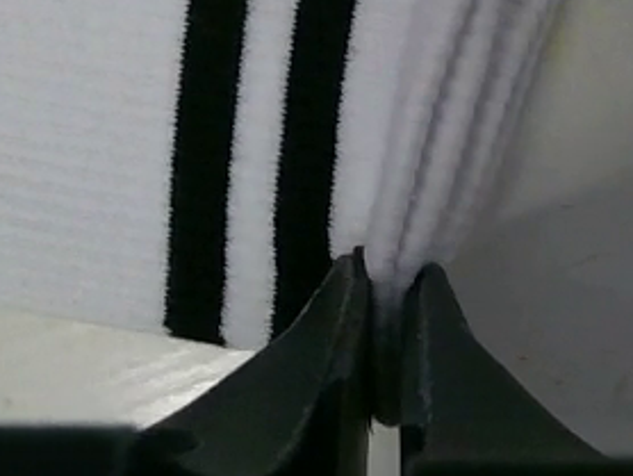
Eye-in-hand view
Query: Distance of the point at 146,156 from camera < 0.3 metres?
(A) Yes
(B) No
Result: (A) Yes
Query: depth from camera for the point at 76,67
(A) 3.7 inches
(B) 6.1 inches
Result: (B) 6.1 inches
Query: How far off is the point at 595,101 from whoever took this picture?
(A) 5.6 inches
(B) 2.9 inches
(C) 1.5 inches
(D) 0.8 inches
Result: (A) 5.6 inches
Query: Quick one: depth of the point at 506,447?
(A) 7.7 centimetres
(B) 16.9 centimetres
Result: (A) 7.7 centimetres
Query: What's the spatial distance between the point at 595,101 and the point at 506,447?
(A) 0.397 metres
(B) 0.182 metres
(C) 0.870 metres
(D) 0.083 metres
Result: (D) 0.083 metres
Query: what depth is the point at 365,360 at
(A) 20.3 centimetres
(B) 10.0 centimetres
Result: (B) 10.0 centimetres
